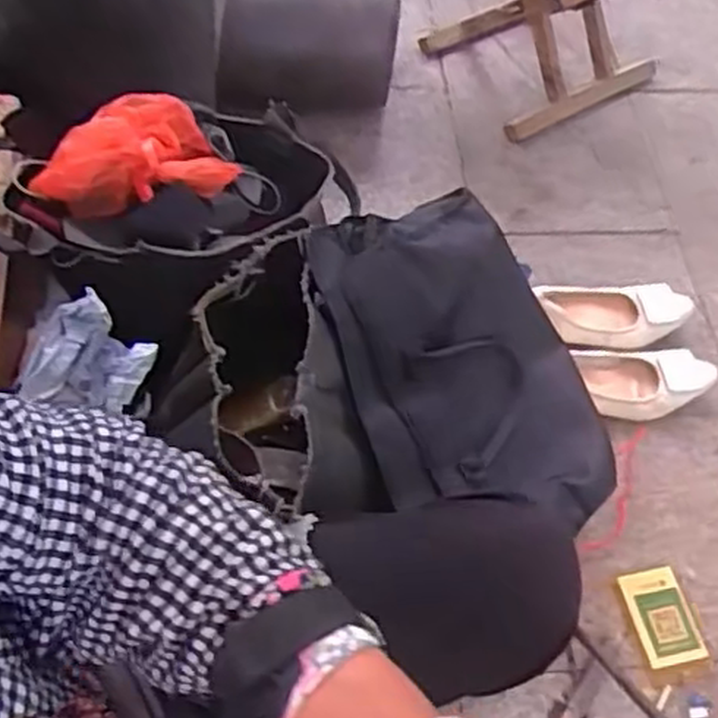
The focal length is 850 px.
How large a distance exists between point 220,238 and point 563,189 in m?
0.57

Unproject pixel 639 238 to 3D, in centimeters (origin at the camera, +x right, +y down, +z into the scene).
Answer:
(39.1, -16.8, 119.1)

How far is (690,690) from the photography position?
85.2 centimetres

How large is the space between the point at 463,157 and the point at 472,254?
0.43 metres

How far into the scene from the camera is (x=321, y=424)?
2.534 feet

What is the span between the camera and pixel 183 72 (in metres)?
1.05

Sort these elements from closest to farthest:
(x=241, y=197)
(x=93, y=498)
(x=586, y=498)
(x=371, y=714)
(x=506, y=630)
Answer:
(x=371, y=714)
(x=93, y=498)
(x=506, y=630)
(x=586, y=498)
(x=241, y=197)

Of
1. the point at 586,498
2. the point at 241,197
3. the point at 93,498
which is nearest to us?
the point at 93,498

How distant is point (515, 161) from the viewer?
1.28 m

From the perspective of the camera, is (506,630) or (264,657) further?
(506,630)

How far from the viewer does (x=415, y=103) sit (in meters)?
1.38

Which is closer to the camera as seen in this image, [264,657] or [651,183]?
[264,657]

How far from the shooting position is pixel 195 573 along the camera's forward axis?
34.1cm

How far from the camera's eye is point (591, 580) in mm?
916

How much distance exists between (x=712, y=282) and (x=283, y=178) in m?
0.60

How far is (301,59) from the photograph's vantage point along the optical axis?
1382 mm

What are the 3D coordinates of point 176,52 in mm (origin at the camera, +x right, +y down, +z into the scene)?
(-218, -368, 1012)

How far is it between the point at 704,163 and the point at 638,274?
24.6 cm

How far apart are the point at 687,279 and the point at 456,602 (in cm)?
79.3

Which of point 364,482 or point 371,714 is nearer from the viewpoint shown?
point 371,714

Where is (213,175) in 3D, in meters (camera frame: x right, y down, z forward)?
(-0.162, -0.204, 0.939)

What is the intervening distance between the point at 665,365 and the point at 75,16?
2.742ft

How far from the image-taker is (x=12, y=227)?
32.64 inches
